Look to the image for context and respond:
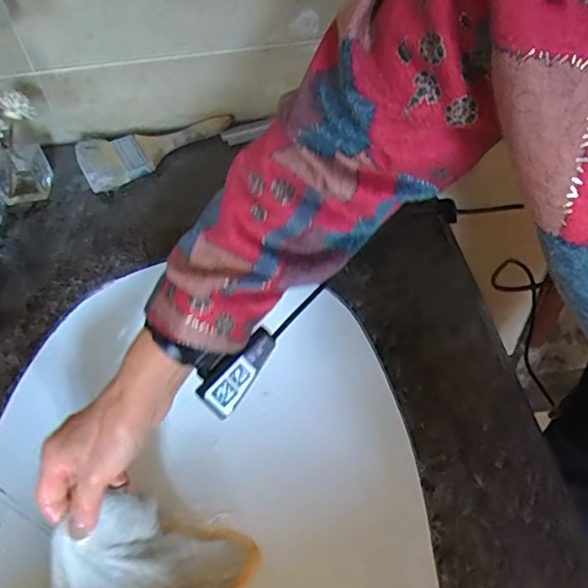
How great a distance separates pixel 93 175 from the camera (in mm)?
609

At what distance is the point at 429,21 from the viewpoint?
24.0 cm

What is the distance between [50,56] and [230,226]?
39.7 cm

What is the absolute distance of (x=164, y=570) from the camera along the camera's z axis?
18.60 inches

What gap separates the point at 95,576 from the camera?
431mm

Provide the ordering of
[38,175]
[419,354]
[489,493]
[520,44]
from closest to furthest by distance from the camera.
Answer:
[520,44] → [489,493] → [419,354] → [38,175]

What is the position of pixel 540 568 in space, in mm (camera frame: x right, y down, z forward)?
(153, 169, 348)

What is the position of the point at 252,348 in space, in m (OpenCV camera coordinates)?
(-0.031, 0.040, 0.403)

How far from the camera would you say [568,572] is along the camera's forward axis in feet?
1.14

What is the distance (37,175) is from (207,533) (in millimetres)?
435

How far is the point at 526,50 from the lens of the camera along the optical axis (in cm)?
19.2

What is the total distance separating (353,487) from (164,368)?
0.23 meters

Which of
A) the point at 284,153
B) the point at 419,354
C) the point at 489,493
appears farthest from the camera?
the point at 419,354

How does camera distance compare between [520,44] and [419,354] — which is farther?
[419,354]

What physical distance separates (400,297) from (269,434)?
195 millimetres

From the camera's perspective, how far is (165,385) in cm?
39.2

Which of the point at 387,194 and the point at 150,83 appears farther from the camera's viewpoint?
the point at 150,83

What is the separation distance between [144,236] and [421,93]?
0.38 m

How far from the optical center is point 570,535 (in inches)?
14.19

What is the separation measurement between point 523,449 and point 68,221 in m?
0.50

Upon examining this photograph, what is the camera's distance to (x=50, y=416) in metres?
0.50

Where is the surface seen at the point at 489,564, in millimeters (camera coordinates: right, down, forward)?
(122, 168, 351)
